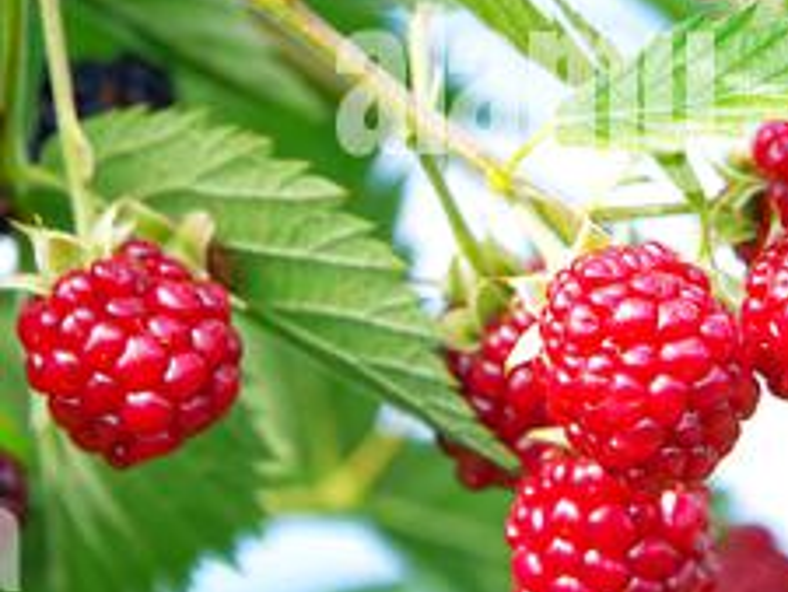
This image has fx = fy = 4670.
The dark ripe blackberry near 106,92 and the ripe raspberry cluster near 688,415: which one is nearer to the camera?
the ripe raspberry cluster

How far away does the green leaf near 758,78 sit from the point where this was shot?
39.8 cm

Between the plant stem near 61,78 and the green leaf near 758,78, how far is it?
6.4 cm

